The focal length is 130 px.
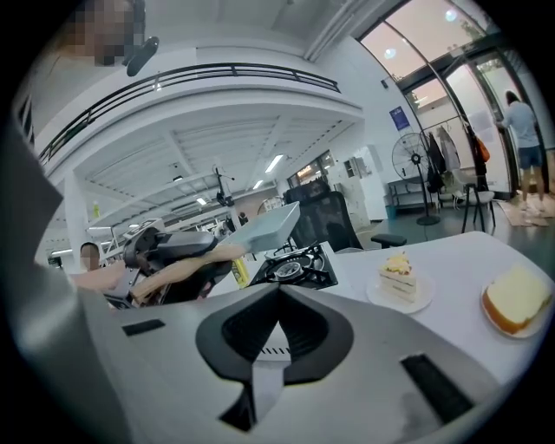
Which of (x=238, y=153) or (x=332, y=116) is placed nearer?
(x=332, y=116)

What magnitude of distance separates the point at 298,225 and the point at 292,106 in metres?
1.940

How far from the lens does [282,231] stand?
0.235 meters

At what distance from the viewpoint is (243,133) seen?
2.455 m

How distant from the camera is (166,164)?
2.245 metres

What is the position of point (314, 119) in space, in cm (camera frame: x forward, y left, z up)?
(261.7, -88.3, 239.3)

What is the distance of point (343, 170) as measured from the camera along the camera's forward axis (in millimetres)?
3144

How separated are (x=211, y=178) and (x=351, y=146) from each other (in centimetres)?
356.4

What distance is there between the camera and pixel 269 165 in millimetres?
3823

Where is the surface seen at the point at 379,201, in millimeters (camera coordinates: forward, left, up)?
(2505, -2309, 395)

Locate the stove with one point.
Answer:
(298, 264)

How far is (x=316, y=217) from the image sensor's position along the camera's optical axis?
3.268 ft

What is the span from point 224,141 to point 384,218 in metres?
3.980

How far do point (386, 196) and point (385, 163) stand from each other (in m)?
0.792

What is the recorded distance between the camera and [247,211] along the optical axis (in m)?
4.855

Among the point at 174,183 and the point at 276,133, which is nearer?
the point at 174,183

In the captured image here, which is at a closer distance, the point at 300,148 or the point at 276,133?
the point at 276,133

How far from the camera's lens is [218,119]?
1.757 m
